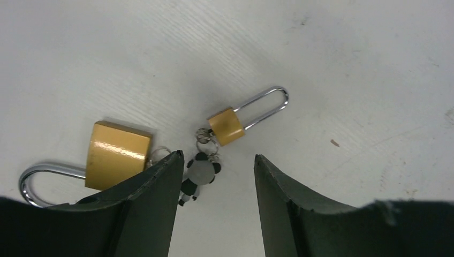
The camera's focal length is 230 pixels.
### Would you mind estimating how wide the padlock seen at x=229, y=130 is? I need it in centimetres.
2.6 cm, roughly.

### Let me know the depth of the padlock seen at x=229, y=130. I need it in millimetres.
216 mm from the camera.

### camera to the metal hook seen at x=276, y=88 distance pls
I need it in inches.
About 8.7 in from the camera.

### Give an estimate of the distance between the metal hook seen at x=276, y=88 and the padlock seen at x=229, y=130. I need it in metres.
Close to 0.061 m.

